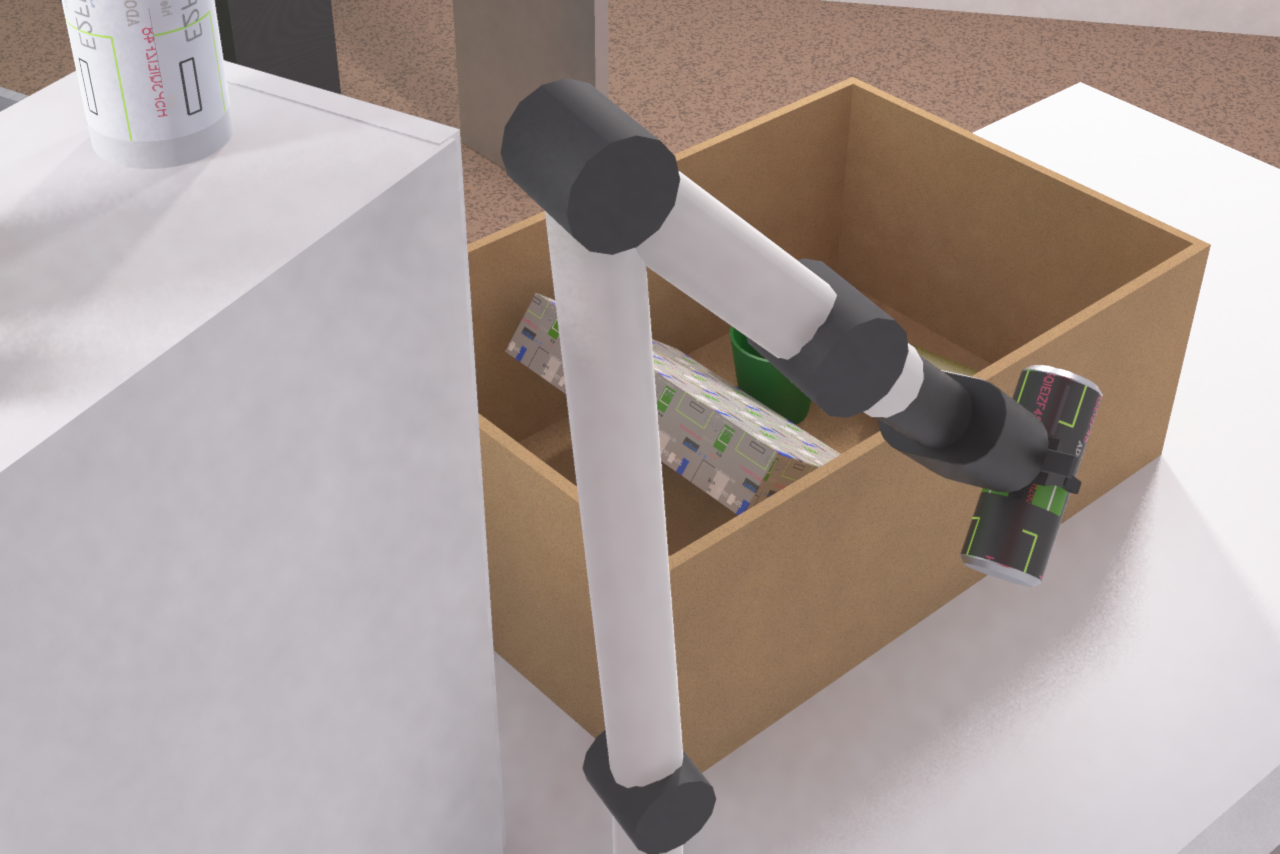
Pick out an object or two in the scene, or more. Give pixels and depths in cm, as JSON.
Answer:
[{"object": "can", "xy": [1032, 510], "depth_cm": 109.9}]

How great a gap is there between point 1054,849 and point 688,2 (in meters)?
3.50

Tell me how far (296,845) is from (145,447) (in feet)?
1.02

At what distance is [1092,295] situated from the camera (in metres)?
1.55

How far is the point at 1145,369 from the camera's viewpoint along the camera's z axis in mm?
1474

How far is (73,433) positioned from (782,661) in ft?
2.27

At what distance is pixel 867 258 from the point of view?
5.765 feet

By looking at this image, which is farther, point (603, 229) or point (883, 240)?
point (883, 240)

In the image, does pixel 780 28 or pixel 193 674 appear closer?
pixel 193 674

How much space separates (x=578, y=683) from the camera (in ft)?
4.25

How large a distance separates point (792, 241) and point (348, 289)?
3.067 ft

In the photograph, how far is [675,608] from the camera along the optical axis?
1.16 metres

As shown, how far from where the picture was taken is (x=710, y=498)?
60.06 inches

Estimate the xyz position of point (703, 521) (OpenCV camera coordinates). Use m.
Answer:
(0.054, 0.080, 1.501)

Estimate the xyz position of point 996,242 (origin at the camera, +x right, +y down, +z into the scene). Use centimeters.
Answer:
(32.6, -16.9, 161.5)

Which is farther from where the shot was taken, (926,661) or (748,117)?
(748,117)

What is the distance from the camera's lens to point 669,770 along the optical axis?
1.06 metres

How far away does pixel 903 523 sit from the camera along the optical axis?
4.311ft
